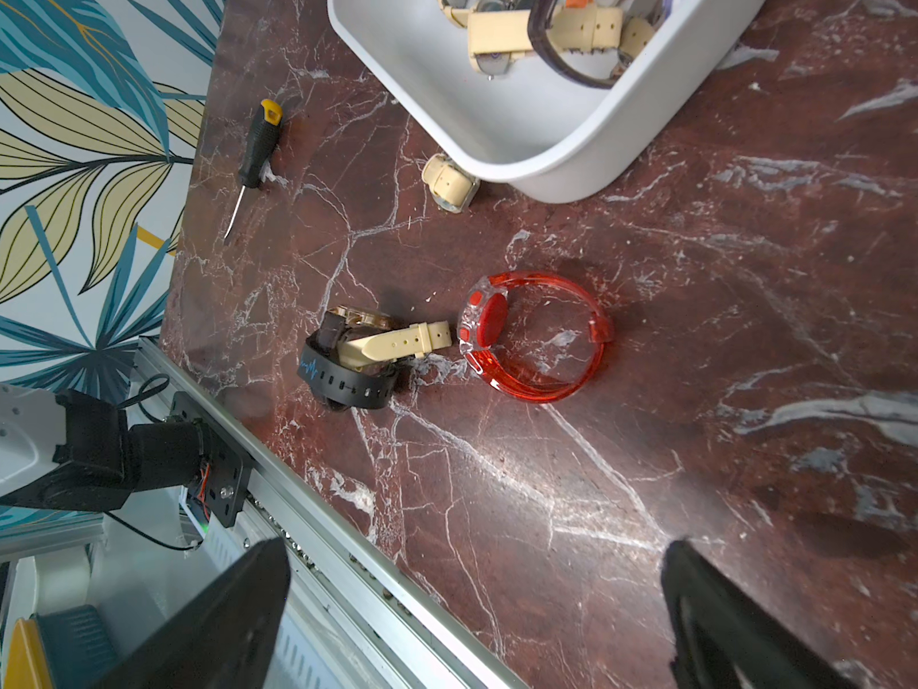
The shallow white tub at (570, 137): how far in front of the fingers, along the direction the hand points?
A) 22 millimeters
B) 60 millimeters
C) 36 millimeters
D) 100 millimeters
D
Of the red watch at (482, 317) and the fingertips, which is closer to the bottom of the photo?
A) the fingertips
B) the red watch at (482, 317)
A
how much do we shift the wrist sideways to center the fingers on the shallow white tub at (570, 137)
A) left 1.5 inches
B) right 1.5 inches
B
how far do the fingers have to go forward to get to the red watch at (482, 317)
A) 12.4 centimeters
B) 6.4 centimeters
A
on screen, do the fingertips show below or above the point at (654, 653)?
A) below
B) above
B
